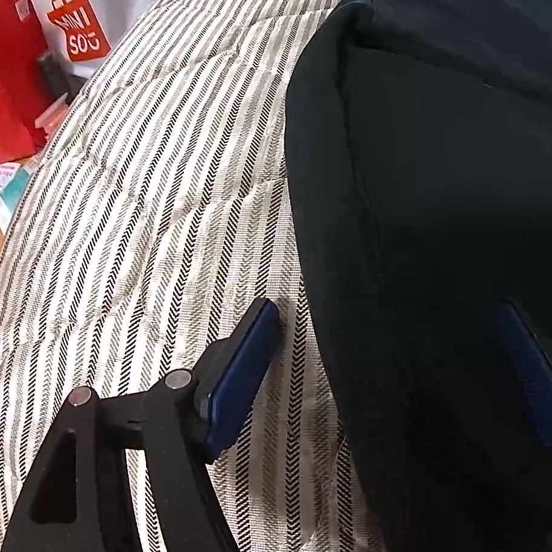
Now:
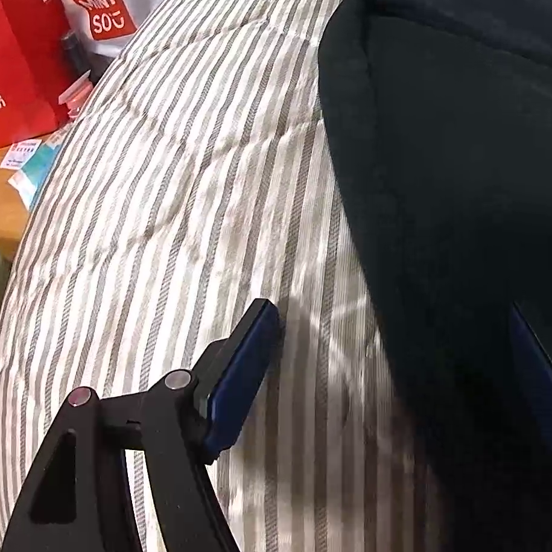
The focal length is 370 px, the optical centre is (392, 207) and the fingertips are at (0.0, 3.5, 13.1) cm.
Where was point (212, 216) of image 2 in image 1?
[180, 253]
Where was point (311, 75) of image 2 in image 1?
[280, 118]
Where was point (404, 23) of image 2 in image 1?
[386, 55]
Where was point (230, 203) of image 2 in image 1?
[196, 243]
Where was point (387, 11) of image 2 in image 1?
[367, 41]
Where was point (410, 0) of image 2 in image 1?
[393, 26]
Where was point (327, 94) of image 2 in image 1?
[296, 142]
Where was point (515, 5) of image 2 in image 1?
[504, 30]
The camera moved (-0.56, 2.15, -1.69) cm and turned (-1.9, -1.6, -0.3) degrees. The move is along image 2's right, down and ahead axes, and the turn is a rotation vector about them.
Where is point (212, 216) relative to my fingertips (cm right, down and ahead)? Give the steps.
In image 1: (180, 253)
Lens distortion: too large to triangulate
Depth by eye ≈ 13.7 cm
Right of the camera ≈ -7.3 cm
Down from the camera ≈ 0.4 cm
Offset = (right, down, depth) − fingertips = (-7.3, 0.4, 13.7) − (0.0, 3.5, 13.1) = (-7.3, -3.1, 0.6) cm
Between the fingers? no
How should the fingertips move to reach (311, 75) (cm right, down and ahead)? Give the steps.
In image 1: (280, 118)
Lens distortion: too large to triangulate
Depth by eye ≈ 18.7 cm
Right of the camera ≈ -4.4 cm
Down from the camera ≈ -7.1 cm
Offset = (right, down, depth) − fingertips = (-4.4, -7.1, 18.7) − (0.0, 3.5, 13.1) = (-4.4, -10.6, 5.6) cm
Between the fingers? no
